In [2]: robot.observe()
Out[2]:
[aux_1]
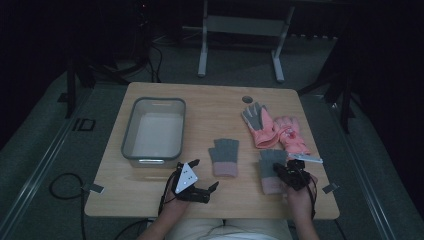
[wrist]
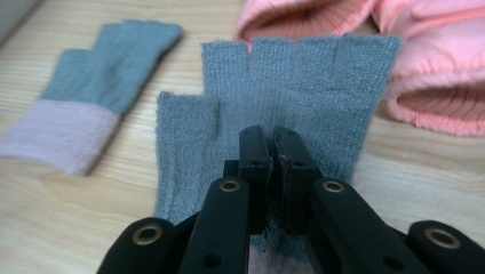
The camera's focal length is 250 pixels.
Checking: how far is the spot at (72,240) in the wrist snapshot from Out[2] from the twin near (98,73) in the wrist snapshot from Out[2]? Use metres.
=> Roughly 0.133m.
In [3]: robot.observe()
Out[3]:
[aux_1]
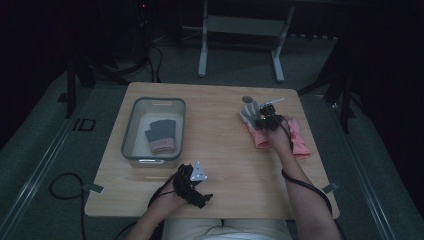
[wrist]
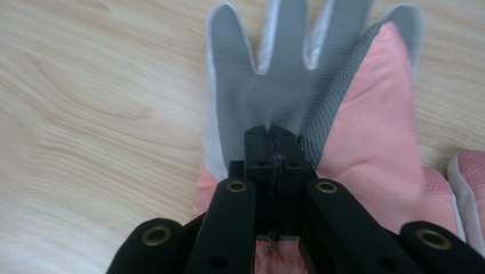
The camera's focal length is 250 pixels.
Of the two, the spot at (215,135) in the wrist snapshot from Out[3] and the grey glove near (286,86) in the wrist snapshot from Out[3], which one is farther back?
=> The grey glove near (286,86) in the wrist snapshot from Out[3].
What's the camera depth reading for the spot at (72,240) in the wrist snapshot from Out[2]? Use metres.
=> Roughly 0.157m.
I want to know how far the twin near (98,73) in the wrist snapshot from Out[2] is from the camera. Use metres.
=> Roughly 0.212m.
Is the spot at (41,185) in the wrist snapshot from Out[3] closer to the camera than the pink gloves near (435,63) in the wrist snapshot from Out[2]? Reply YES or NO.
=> NO.
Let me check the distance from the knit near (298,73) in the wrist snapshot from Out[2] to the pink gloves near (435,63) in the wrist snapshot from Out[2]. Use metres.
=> Roughly 0.072m.
